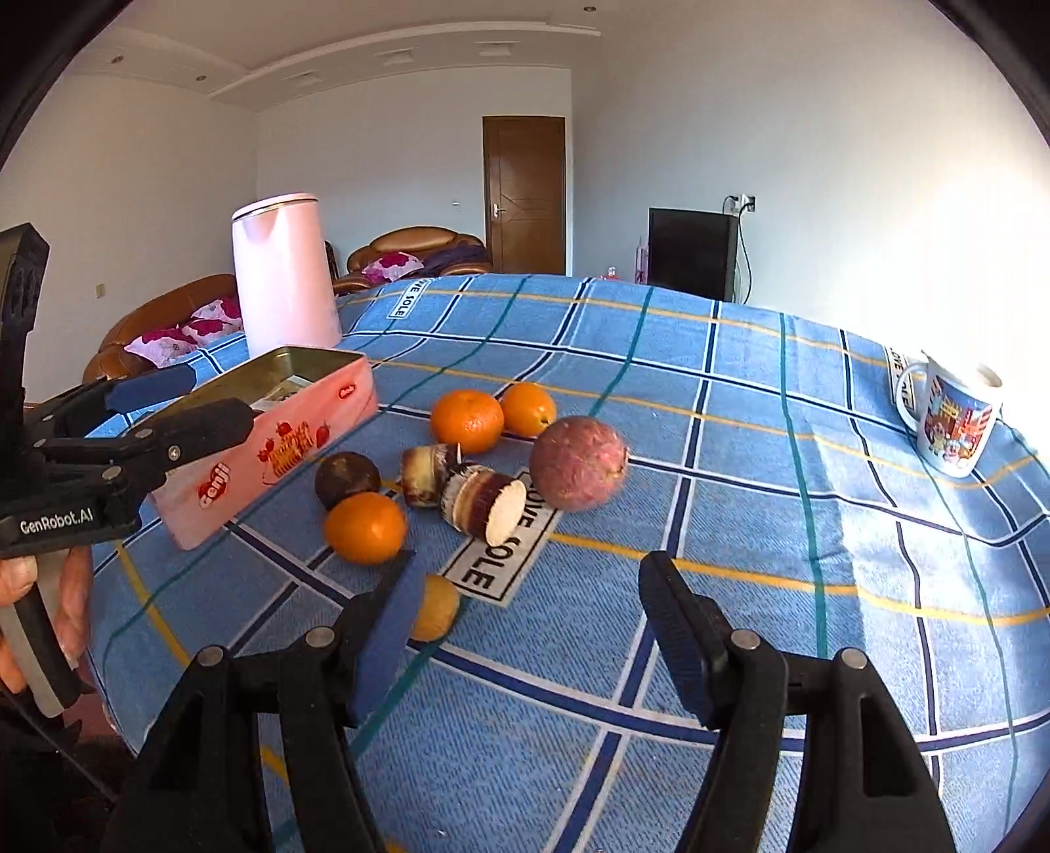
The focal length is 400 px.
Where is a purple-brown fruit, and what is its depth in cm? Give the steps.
Pixel: (578, 462)
Edges: (530, 457), (627, 471)
Size in pixels = √((627 - 530)² + (471 - 457)²) = 98 px
Real size ≈ 4.8 cm
Depth = focal length × real size / size in pixels = 400 × 4.8 / 98 = 19.6 cm
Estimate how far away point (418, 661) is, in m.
0.138
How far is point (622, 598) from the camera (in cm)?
16.3
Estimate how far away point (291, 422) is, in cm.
23.7
